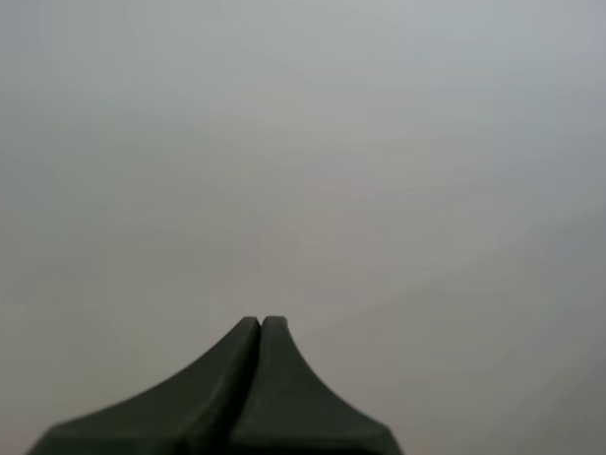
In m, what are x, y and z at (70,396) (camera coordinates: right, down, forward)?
(-0.249, 0.181, 0.406)

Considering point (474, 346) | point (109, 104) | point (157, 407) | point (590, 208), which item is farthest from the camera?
point (474, 346)

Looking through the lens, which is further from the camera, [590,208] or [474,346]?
[474,346]

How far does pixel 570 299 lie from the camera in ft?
1.16

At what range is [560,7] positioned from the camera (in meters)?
0.27

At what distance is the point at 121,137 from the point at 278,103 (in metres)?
0.13

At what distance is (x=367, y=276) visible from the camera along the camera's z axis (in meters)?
0.35

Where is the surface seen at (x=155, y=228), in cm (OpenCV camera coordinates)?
(-12.8, 0.1, 33.3)

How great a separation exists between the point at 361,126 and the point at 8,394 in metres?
0.46

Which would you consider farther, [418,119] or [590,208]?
[590,208]

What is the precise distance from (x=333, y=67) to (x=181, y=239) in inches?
7.52

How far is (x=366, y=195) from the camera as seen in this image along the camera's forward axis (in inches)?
12.61

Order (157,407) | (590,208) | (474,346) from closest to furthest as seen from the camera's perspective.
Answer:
(157,407) → (590,208) → (474,346)

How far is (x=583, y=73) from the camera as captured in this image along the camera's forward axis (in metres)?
0.28

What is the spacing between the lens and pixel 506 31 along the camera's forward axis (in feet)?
0.89

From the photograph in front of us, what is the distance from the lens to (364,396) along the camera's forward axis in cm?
39.7

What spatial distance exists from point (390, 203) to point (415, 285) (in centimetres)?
8.4

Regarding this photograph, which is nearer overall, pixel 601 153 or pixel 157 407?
pixel 157 407

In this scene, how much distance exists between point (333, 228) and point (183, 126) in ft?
0.48

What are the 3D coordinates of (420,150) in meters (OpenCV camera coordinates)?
(0.094, -0.062, 0.305)

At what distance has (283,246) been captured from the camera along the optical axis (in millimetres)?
338

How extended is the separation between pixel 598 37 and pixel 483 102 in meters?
0.09

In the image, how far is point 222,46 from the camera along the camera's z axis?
27.6 centimetres
